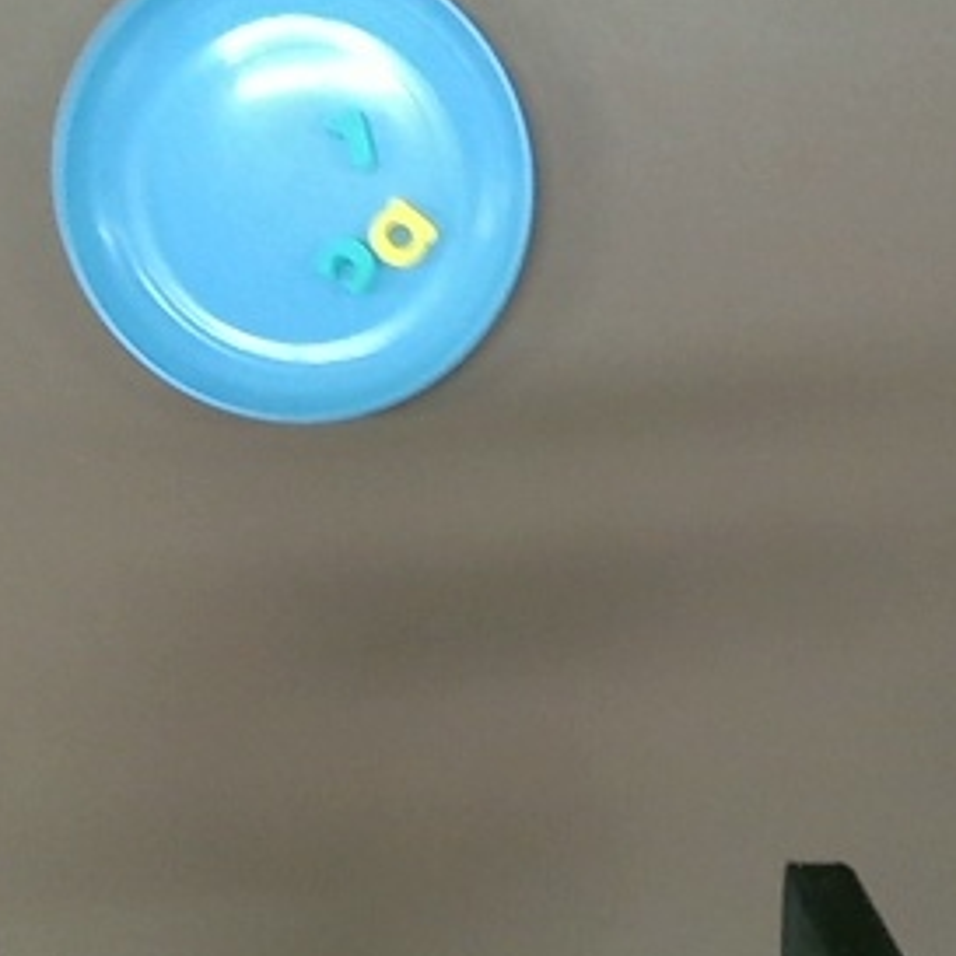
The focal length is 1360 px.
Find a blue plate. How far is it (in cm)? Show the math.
Pixel: (295, 152)
Edge pixels: (54, 180), (530, 180)
Apparent span = 530 - 54 = 476 px
True span: about 19.7 cm
Depth = focal length * true span / apparent span = 1360 * 19.7 / 476 = 56.3 cm
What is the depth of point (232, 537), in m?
0.61
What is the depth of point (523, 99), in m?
0.57
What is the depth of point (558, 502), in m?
0.60
